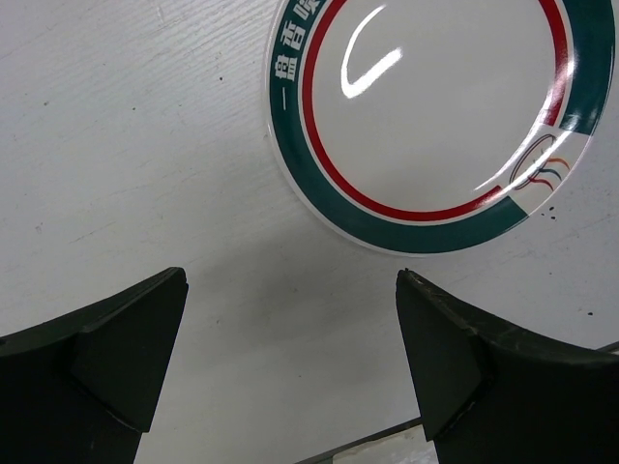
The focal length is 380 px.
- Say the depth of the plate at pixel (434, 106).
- 0.208 m.
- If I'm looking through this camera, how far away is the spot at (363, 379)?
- 0.266 m.
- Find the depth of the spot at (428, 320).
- 0.112 m.
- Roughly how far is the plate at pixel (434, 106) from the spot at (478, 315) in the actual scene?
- 0.147 m.
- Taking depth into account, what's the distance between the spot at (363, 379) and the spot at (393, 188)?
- 0.136 m.
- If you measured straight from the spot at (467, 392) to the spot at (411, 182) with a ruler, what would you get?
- 0.151 m.
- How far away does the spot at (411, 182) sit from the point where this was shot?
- 0.219 m.
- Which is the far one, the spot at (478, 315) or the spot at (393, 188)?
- The spot at (393, 188).
